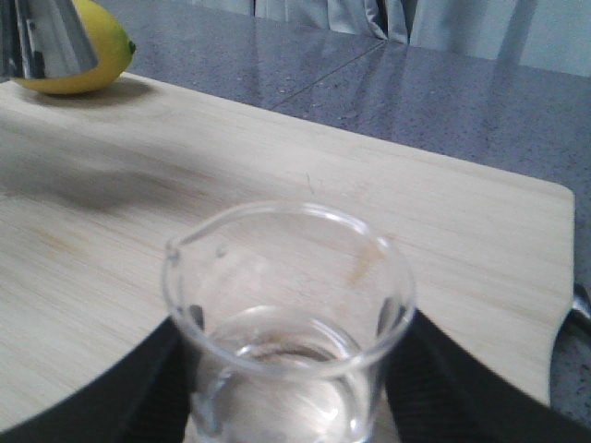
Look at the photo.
**Question:** closer one? point (266, 219) / point (477, 128)
Answer in a sentence.
**Answer:** That would be point (266, 219).

**Question:** which one closer to camera, point (315, 259) or point (59, 134)? Answer in a sentence.
**Answer:** It looks like point (315, 259) is nearer.

**Question:** Can you see whether point (59, 198) or point (272, 161) is farther from the camera? Tell me briefly.
**Answer:** Point (272, 161), by depth.

**Question:** Depth estimate for point (493, 348), please. Roughly is fine. Tell me briefly.
**Answer:** 15 centimetres.

